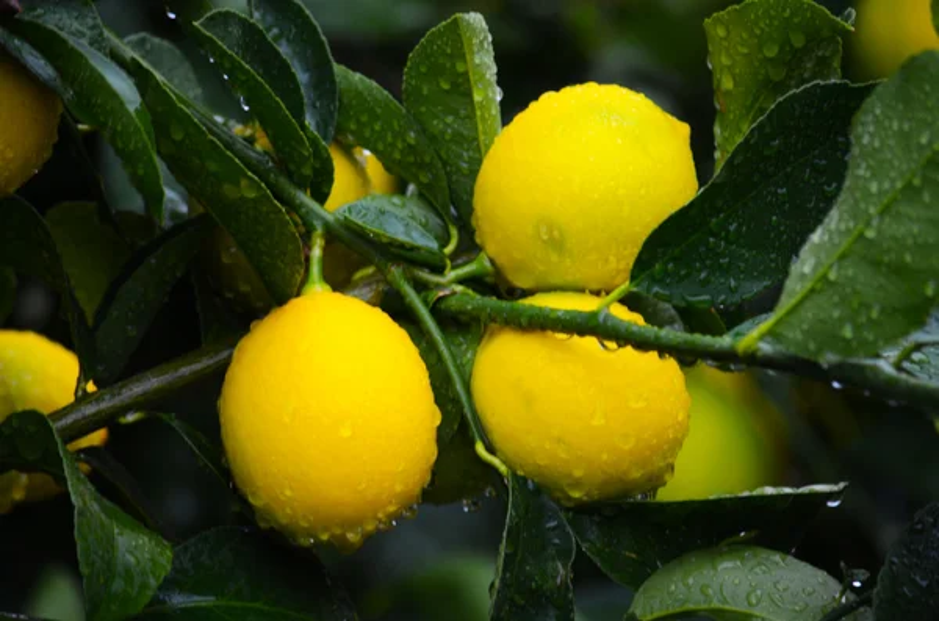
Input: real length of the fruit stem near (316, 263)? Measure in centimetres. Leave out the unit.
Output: 2
